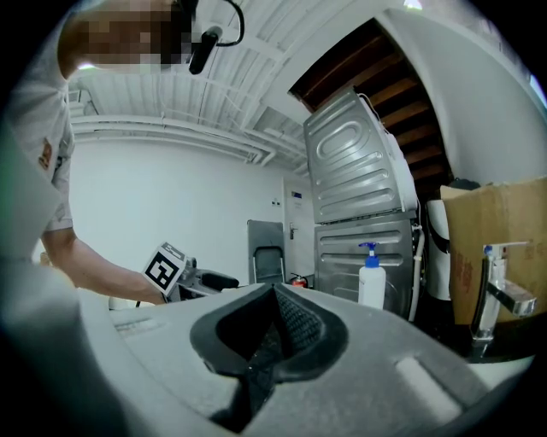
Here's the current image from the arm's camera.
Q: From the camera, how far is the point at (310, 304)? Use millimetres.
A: 74
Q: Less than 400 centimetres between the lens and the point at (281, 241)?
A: yes
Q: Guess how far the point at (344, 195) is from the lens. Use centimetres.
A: 61.4
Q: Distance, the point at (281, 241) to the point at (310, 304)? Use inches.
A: 81.3
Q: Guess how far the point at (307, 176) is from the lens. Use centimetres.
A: 302.7
